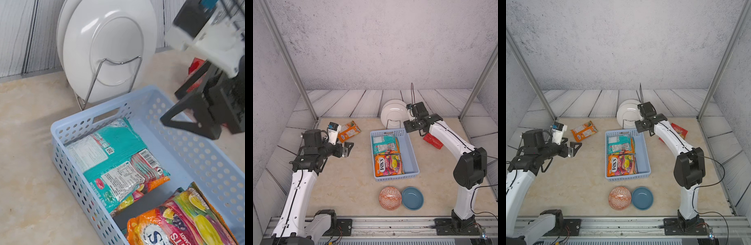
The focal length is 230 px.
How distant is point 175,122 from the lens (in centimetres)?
36.2

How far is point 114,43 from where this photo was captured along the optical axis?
43.7cm

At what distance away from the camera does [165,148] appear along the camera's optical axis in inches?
20.59

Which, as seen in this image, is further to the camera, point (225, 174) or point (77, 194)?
point (225, 174)

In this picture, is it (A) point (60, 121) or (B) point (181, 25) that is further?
(A) point (60, 121)

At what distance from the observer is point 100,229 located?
33.9cm

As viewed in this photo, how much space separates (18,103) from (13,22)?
5.83 inches

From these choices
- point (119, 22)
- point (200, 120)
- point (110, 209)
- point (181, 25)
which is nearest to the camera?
point (181, 25)

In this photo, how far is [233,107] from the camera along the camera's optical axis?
0.303 meters

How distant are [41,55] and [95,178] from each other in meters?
0.322

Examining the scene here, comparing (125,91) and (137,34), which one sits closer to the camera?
(137,34)

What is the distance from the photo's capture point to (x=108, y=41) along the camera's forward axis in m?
0.429

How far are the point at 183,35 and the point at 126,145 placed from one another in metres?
0.189

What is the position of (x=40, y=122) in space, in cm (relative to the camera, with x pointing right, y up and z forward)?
(-16.6, 0.0, 45.0)

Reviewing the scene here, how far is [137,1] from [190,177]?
1.049ft

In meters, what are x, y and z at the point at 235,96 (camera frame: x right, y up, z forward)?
(0.118, 0.024, 0.306)

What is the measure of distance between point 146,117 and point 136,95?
0.073 metres

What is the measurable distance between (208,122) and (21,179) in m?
0.286

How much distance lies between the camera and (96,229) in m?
0.357

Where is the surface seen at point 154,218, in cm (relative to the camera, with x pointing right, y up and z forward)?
(4.3, -13.0, 34.0)

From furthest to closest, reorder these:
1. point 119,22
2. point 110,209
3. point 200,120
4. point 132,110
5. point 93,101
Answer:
1. point 132,110
2. point 93,101
3. point 119,22
4. point 110,209
5. point 200,120

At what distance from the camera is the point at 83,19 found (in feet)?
1.314

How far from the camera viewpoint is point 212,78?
0.306 meters
